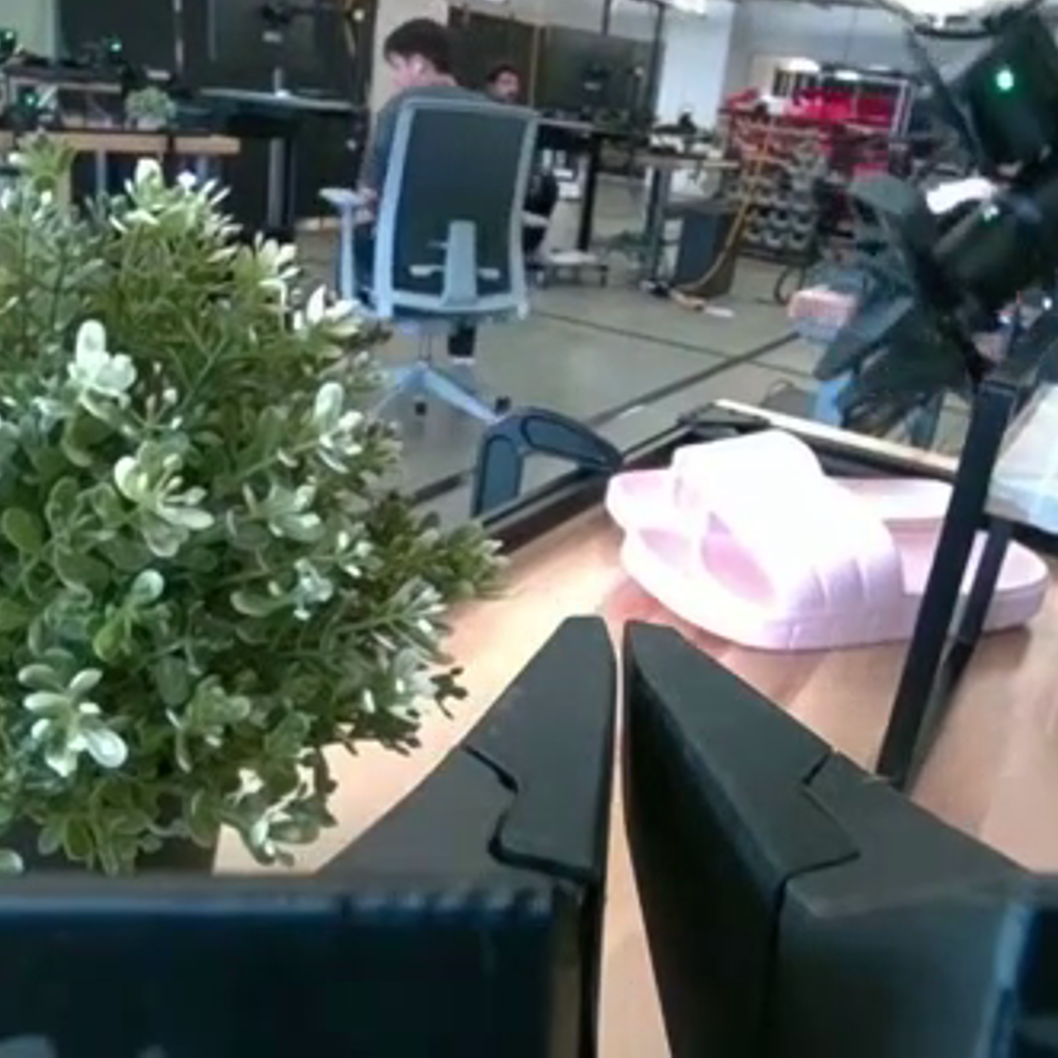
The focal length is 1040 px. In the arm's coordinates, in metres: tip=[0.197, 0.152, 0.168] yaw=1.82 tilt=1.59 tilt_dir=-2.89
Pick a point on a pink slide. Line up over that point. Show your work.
Pink slide: at (781, 551)
Spot straight below the gripper: below the image
Offset right in the image ≈ 0.133 m
Offset up in the image ≈ 0.406 m
Image right, in the arm's axes = (cos(yaw), sin(yaw)) = (cos(1.82), sin(1.82)) = (-0.247, 0.969)
Image up, in the arm's axes = (-sin(yaw), cos(yaw)) = (-0.969, -0.247)
Move = offset right × image right + offset up × image up = 0.133 × (-0.247, 0.969) + 0.406 × (-0.969, -0.247) = (-0.426, 0.029) m
New position = tip + move = (0.197, 0.152) + (-0.426, 0.029) = (-0.229, 0.181) m
Length of the move = √((-0.426)² + 0.029²) = 0.427 m
Lined up already (within 0.02 m)? 0.427 ≥ 0.02, so no
